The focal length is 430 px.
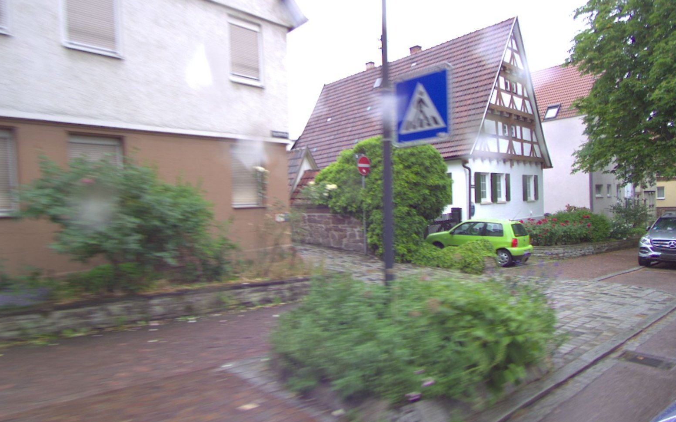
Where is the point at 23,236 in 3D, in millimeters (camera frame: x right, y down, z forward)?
(-4792, 381, 6256)

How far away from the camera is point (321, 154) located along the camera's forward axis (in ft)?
84.4

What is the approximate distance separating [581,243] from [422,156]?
890 cm

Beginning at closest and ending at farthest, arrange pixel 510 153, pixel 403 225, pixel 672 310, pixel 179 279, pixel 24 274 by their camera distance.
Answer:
pixel 24 274 < pixel 179 279 < pixel 672 310 < pixel 403 225 < pixel 510 153

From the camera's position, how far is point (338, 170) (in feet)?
50.5

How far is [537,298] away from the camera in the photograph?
8.49m

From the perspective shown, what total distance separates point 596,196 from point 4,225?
32.6 m

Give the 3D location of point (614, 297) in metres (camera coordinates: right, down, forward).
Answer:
(5.39, 1.62, 8.82)

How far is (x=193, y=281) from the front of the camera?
7152 millimetres

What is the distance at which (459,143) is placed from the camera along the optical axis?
18890 mm

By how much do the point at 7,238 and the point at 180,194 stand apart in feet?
8.60

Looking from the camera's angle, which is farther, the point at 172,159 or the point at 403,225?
the point at 403,225

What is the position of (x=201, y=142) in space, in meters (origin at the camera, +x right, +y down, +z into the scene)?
(-2.77, -1.34, 8.57)

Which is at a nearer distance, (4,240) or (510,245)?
(4,240)

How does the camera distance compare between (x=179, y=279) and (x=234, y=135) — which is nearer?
(x=179, y=279)

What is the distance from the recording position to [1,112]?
19.9ft

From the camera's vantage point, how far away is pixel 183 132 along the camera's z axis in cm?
823

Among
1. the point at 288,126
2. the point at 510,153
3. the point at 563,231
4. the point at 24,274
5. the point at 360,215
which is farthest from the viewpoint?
the point at 510,153

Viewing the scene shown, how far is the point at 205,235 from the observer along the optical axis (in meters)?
7.12

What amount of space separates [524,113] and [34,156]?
70.1 feet

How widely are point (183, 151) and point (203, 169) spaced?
1.79 ft

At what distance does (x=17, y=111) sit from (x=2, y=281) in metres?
2.44

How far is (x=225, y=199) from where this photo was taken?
8.96 meters
